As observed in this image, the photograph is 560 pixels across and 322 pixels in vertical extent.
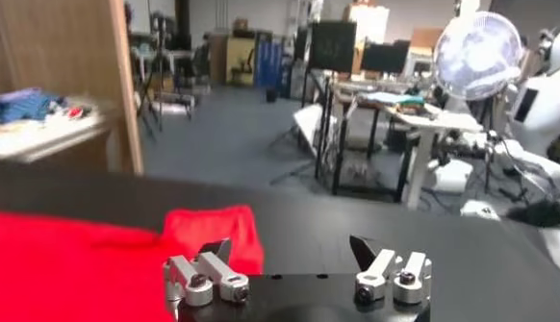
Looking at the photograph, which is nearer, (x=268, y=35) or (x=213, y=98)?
(x=213, y=98)

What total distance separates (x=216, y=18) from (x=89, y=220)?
7.479 meters

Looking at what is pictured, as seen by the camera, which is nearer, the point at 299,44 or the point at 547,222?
the point at 547,222

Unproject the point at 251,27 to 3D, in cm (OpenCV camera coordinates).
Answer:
(-64.3, -300.3, 718.2)

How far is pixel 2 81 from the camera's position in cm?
139.9

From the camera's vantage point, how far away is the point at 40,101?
973mm

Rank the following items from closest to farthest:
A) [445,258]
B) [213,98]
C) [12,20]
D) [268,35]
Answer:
[445,258]
[12,20]
[213,98]
[268,35]

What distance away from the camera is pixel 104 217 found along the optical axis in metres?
0.522

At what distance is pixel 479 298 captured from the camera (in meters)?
0.411

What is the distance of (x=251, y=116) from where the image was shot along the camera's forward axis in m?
4.764

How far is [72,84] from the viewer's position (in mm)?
1447

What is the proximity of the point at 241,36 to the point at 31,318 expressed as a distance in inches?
293.80

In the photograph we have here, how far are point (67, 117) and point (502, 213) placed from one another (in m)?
2.139

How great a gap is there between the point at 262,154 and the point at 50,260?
2.900 meters

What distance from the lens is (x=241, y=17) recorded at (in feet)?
23.368

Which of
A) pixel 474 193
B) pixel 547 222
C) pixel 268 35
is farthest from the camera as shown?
pixel 268 35

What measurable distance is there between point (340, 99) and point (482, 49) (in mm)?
968

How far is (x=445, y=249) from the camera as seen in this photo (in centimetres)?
50.7

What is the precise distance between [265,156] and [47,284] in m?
2.877

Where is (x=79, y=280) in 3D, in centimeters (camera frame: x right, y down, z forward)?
(-23.3, 13.8, 35.9)

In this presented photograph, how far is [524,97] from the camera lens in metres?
1.565

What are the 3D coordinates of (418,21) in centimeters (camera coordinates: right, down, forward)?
(283.3, -286.1, 656.2)

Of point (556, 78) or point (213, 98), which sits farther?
point (213, 98)
